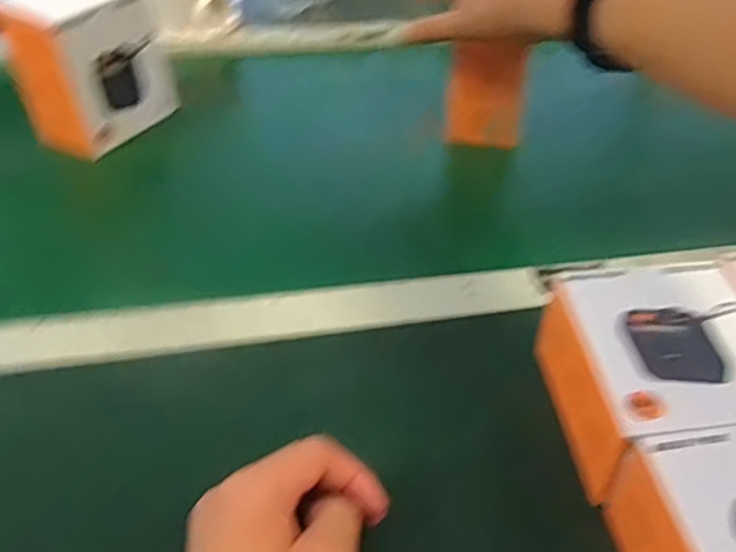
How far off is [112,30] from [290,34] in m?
0.237

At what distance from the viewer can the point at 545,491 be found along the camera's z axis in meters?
0.380

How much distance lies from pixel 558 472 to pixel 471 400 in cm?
6.8

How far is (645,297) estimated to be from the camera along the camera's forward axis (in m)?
0.349

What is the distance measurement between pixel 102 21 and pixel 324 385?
35.1 centimetres

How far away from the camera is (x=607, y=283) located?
35.7 centimetres

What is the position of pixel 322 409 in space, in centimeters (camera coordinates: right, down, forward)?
(-2.6, 8.1, 40.1)

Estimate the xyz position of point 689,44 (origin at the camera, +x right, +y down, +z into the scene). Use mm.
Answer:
(151, -107, 310)

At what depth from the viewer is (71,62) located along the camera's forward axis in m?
0.543

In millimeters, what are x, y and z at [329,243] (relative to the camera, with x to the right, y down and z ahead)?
(-46, -40, 868)

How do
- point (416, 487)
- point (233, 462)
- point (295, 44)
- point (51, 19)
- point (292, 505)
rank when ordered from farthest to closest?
point (295, 44) > point (51, 19) > point (233, 462) > point (416, 487) > point (292, 505)

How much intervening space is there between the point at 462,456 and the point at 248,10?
60.9 cm

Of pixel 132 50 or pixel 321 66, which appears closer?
pixel 132 50

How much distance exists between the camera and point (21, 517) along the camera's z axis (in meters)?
0.417

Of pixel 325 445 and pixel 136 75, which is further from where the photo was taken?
pixel 136 75

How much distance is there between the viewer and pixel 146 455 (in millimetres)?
411

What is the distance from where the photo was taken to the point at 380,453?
379mm

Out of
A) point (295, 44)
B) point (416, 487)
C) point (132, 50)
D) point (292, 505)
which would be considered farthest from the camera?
point (295, 44)

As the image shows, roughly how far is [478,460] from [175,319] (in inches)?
8.24

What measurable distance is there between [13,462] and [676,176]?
53.1 cm

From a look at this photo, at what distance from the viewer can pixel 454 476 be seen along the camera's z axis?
1.241ft

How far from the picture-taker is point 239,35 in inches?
29.07

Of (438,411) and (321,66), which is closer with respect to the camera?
(438,411)
